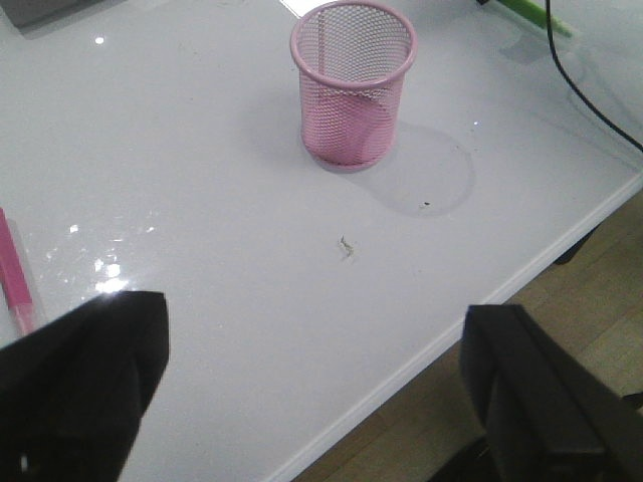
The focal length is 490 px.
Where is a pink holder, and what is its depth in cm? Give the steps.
Pixel: (354, 49)
Edges: (300, 71), (399, 97)
Apparent size = sqrt((399 - 300)^2 + (97 - 71)^2) = 102 px
Real size: about 7.7 cm
Depth = focal length * real size / apparent size = 490 * 7.7 / 102 = 37.0 cm
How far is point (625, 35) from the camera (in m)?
0.49
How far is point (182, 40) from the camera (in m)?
0.50
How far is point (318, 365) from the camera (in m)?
0.33
